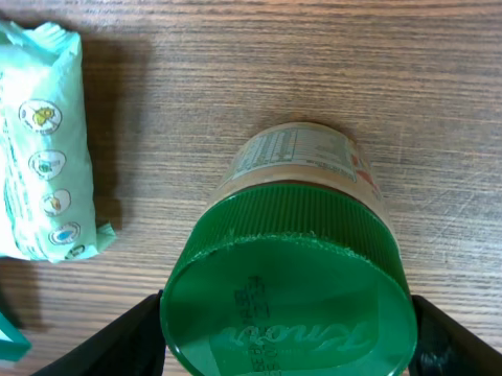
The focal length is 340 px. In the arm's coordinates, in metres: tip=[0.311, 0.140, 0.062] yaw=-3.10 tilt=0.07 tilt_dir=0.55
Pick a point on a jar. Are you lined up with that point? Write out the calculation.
Jar: at (286, 304)
Where the gripper would land: (285, 311)
Offset right in the picture ≈ 0.001 m
Offset up in the picture ≈ 0.013 m
Picture right, in the arm's axes = (cos(yaw), sin(yaw)) = (cos(-3.10), sin(-3.10)) = (-0.999, -0.042)
Picture up, in the arm's axes = (-sin(yaw), cos(yaw)) = (0.042, -0.999)
Move = offset right × picture right + offset up × picture up = 0.001 × (-0.999, -0.042) + 0.013 × (0.042, -0.999) = (0.000, -0.013) m
Target = tip + move = (0.311, 0.140) + (0.000, -0.013) = (0.311, 0.127) m
Distance to move = √(0.000² + (-0.013)²) = 0.013 m
Lined up (within 0.02 m)? 0.013 < 0.02, so yes
